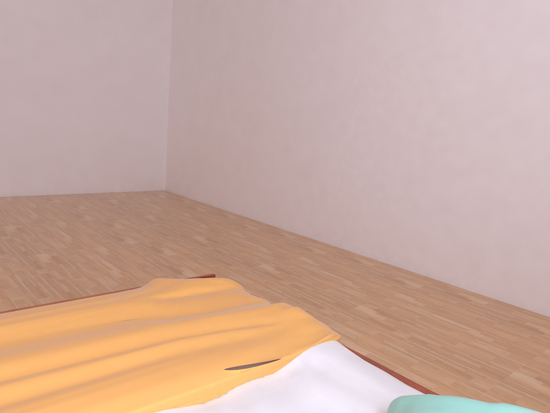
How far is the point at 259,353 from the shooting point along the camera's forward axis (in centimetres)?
127

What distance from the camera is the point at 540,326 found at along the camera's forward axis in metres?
2.50

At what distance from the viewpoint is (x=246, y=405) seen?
1.08 m

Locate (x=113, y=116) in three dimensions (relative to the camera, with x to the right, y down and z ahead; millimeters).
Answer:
(-1768, -986, 5219)

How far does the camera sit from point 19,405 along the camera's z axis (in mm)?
954

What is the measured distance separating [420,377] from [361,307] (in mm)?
703

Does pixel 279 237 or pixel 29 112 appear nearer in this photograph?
pixel 279 237

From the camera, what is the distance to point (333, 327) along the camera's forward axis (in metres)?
2.27

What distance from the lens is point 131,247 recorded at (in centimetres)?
330

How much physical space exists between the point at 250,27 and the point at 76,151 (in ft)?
7.32

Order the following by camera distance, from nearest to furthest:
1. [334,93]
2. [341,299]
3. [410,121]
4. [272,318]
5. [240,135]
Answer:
[272,318], [341,299], [410,121], [334,93], [240,135]

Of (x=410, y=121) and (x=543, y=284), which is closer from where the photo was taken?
(x=543, y=284)

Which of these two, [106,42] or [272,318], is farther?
[106,42]

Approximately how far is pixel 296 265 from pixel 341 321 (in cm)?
90

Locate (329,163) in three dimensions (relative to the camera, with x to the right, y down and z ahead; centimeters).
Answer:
(43, -34, 379)

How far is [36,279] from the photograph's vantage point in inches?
101

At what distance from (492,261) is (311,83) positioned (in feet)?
6.42

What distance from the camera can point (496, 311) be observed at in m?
2.67

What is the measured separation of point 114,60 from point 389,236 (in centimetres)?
354

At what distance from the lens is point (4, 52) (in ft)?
14.5

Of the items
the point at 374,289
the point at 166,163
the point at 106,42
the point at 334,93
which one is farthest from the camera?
the point at 166,163

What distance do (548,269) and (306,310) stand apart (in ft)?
4.49

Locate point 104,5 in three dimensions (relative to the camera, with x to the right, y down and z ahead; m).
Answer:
(-1.77, -2.08, 4.94)
